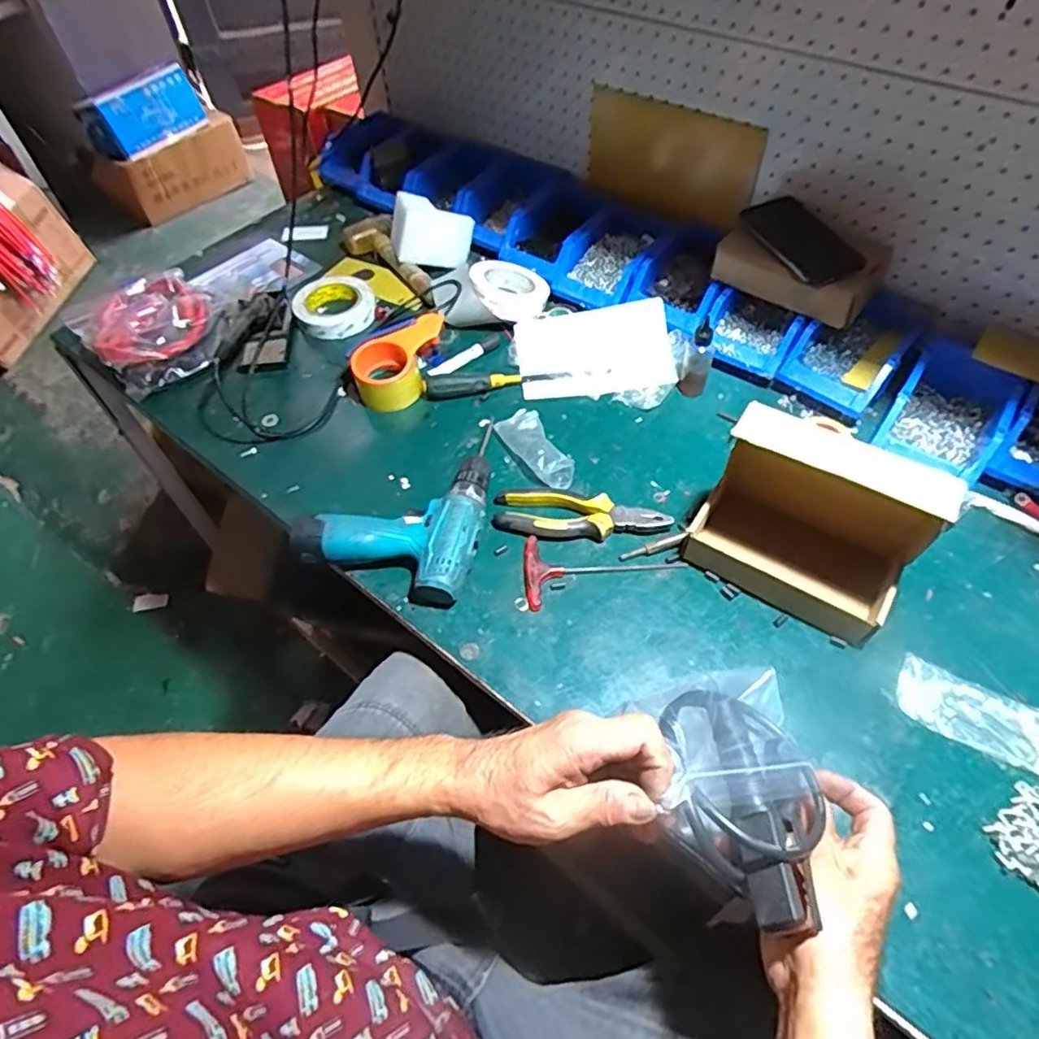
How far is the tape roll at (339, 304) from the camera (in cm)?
95.8
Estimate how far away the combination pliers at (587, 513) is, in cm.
73.0
